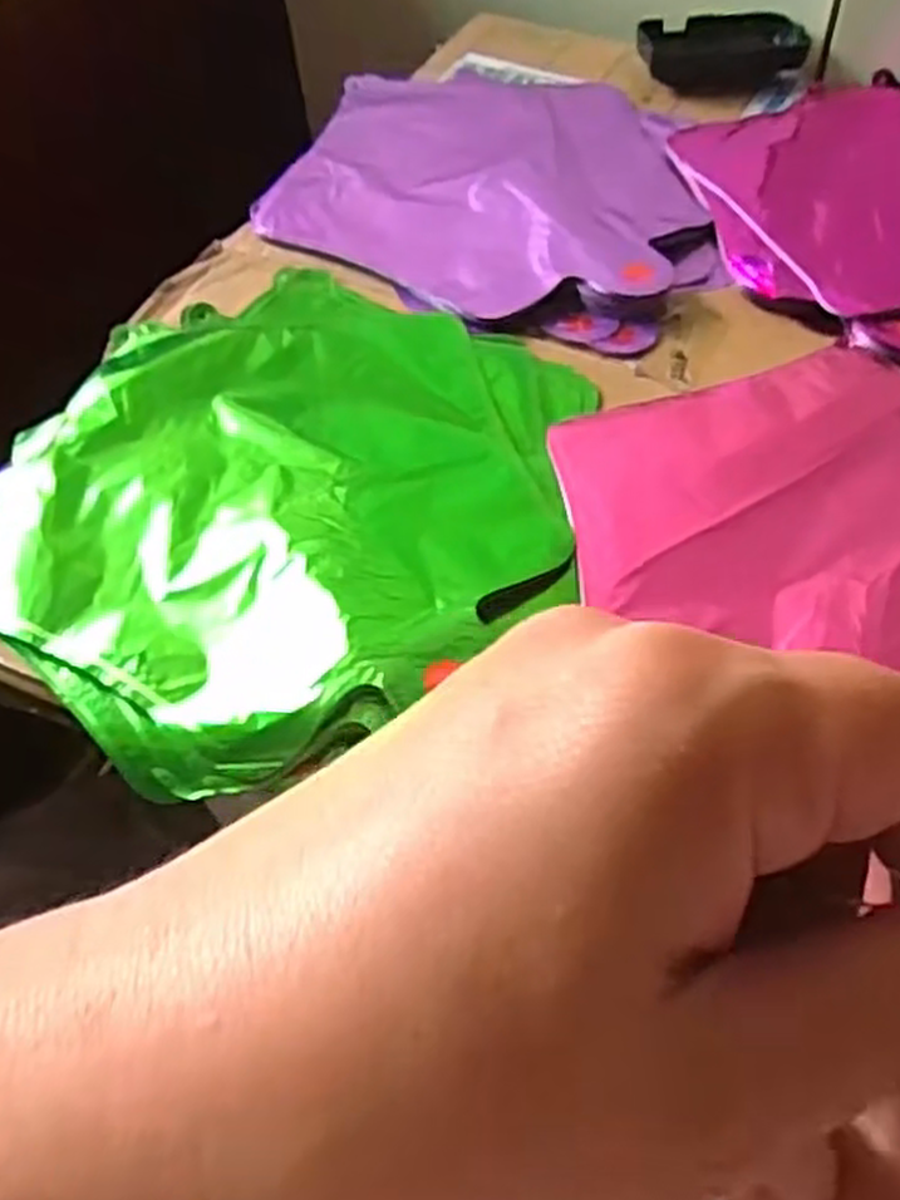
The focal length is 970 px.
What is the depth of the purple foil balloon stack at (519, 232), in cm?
54.0
